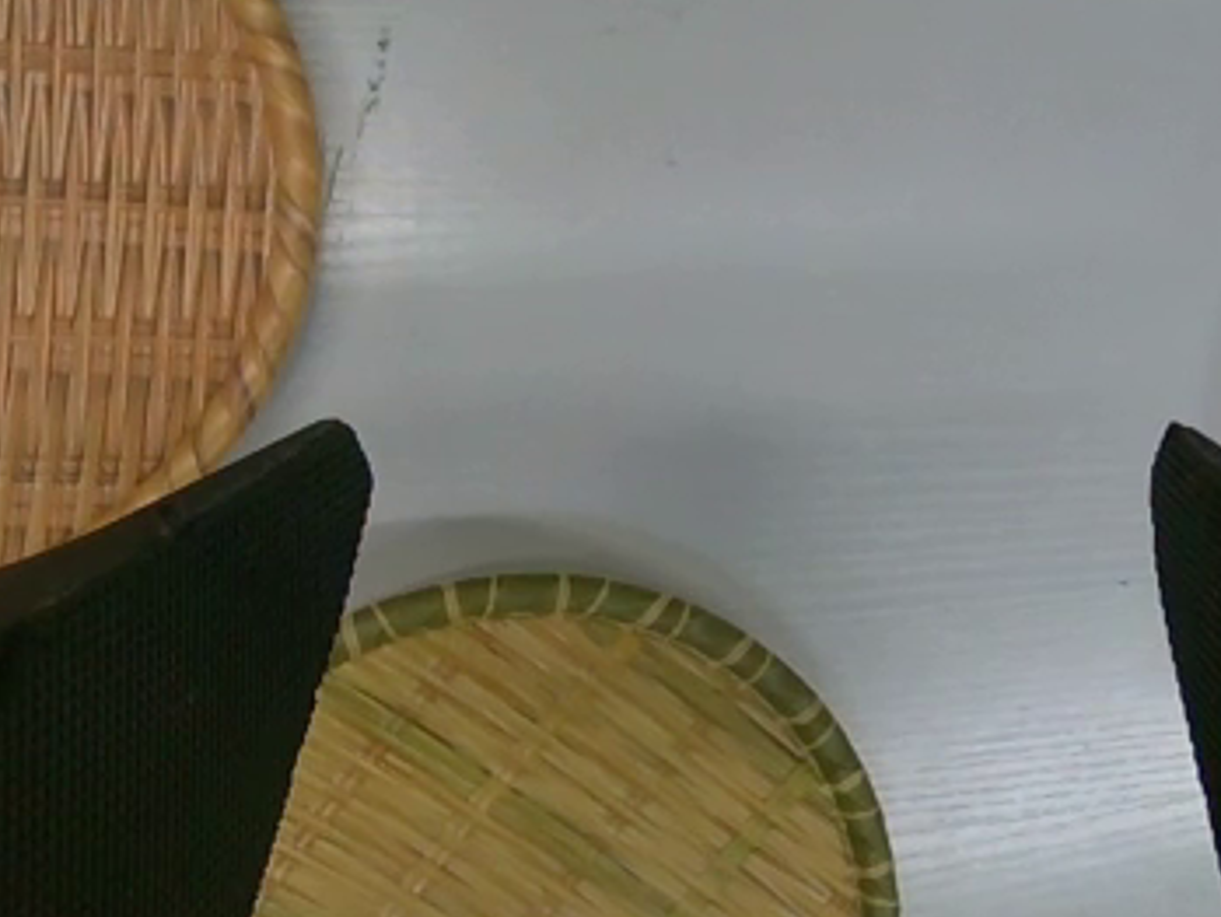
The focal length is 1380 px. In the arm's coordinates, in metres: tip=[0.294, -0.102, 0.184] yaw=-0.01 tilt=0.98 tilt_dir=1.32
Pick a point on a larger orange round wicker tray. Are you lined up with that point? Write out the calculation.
Larger orange round wicker tray: at (8, 180)
Spot straight below the gripper: (522, 409)
Offset right in the picture ≈ -0.103 m
Offset up in the picture ≈ 0.045 m
Picture right, in the arm's axes = (cos(yaw), sin(yaw)) = (cos(-0.01), sin(-0.01)) = (1.000, -0.010)
Picture up, in the arm's axes = (-sin(yaw), cos(yaw)) = (0.010, 1.000)
Move = offset right * picture right + offset up * picture up = -0.103 * (1.000, -0.010) + 0.045 * (0.010, 1.000) = (-0.103, 0.046) m
Goal = tip + move = (0.294, -0.102) + (-0.103, 0.046) = (0.191, -0.056) m
Length of the move = sqrt((-0.103)^2 + 0.046^2) = 0.113 m
Lined up (within 0.02 m)? 0.113 >= 0.02, so no
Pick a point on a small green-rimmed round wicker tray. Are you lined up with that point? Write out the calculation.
Small green-rimmed round wicker tray: at (582, 880)
Spot straight below the gripper: (522, 409)
Offset right in the picture ≈ 0.014 m
Offset up in the picture ≈ -0.106 m
Picture right, in the arm's axes = (cos(yaw), sin(yaw)) = (cos(-0.01), sin(-0.01)) = (1.000, -0.010)
Picture up, in the arm's axes = (-sin(yaw), cos(yaw)) = (0.010, 1.000)
Move = offset right * picture right + offset up * picture up = 0.014 * (1.000, -0.010) + (-0.106) * (0.010, 1.000) = (0.013, -0.106) m
Goal = tip + move = (0.294, -0.102) + (0.013, -0.106) = (0.307, -0.208) m
Length of the move = sqrt(0.013^2 + (-0.106)^2) = 0.107 m
Lined up (within 0.02 m)? 0.107 >= 0.02, so no
